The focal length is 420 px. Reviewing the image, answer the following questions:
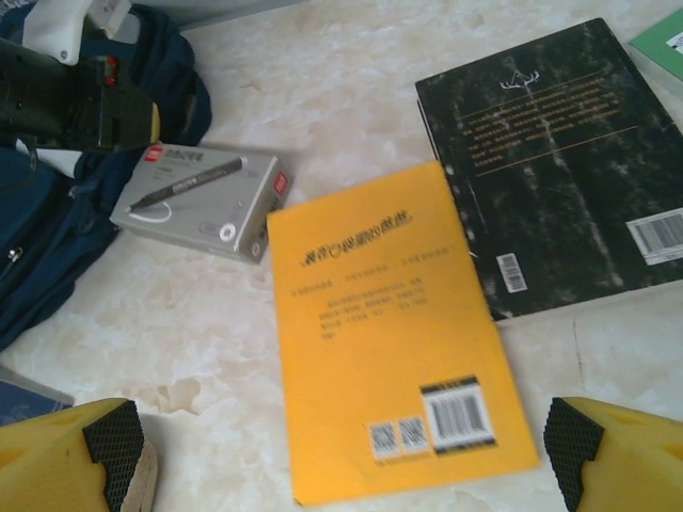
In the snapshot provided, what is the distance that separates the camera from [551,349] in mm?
251

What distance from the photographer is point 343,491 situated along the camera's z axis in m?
0.242

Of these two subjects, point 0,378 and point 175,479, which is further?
point 0,378

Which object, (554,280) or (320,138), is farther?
(320,138)

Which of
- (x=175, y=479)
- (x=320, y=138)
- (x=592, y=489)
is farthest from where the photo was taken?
(x=320, y=138)

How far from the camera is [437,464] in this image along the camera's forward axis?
0.233 meters

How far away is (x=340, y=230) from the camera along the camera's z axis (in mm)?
313

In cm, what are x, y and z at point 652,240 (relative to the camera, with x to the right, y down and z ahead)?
(18.1, -1.2, 24.2)

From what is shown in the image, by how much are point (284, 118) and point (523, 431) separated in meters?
0.326

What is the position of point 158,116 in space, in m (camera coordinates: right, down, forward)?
(-0.161, -0.127, 0.367)

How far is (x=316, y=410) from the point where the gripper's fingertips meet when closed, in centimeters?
18.4

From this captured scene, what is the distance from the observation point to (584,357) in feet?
0.799

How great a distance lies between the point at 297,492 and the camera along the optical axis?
250mm

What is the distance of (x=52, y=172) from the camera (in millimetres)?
379

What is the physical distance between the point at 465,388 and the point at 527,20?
31.0 centimetres

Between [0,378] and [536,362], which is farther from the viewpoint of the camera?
[0,378]

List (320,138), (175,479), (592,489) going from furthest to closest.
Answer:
(320,138) > (175,479) > (592,489)

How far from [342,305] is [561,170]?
17.2cm

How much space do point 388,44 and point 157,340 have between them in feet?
1.112

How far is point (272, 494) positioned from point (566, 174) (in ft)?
0.931

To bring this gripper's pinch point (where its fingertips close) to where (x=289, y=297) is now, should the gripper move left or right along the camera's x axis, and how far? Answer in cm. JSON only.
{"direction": "left", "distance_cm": 3.8}

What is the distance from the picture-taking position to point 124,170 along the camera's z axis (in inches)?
15.17

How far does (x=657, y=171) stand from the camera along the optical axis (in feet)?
0.838

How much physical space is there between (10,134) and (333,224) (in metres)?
0.225

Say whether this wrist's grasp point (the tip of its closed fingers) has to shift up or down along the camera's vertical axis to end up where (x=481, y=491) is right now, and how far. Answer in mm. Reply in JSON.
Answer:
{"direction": "down", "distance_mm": 95}

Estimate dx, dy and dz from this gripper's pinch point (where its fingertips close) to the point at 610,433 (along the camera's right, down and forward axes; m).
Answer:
(0.046, -0.005, -0.021)

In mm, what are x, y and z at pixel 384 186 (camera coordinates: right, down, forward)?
(32, -56, 316)
